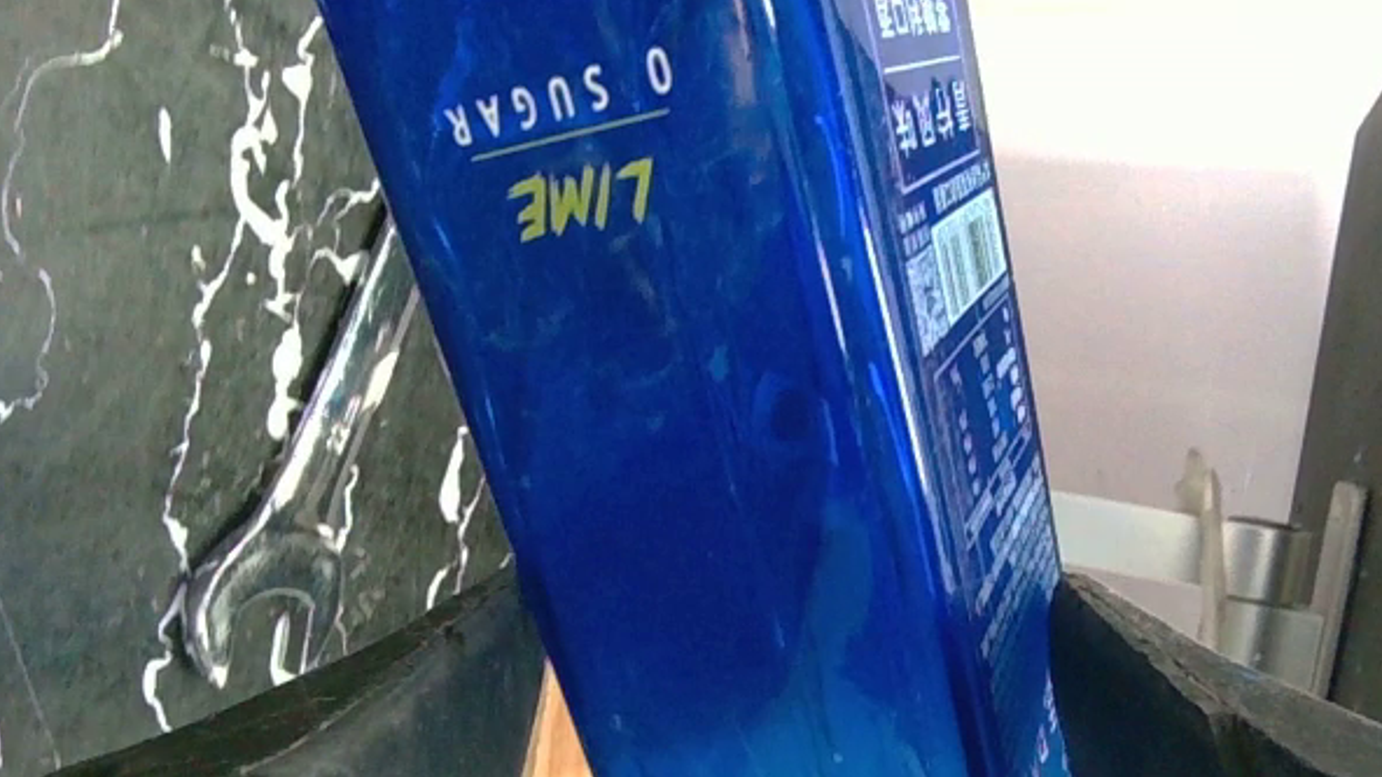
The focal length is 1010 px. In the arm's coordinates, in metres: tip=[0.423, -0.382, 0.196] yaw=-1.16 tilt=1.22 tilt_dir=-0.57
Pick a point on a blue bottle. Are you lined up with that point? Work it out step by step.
Blue bottle: at (703, 372)
Spot straight below the gripper: (50, 448)
Gap right in the image ≈ -0.030 m, after correcting for the viewing angle (in raw pixels, the point is right of the landing spot)
Gap up in the image ≈ 0.040 m
Image right, in the arm's axes = (cos(yaw), sin(yaw)) = (cos(-1.16), sin(-1.16)) = (0.399, -0.917)
Image up, in the arm's axes = (-sin(yaw), cos(yaw)) = (0.917, 0.399)
Move = gap right · image right + gap up · image up = -0.030 · (0.399, -0.917) + 0.040 · (0.917, 0.399) = (0.025, 0.043) m
New position = tip + move = (0.423, -0.382) + (0.025, 0.043) = (0.448, -0.339) m
Length of the move = √(0.025² + 0.043²) = 0.050 m
Lined up (within 0.02 m)? 0.050 ≥ 0.02, so no
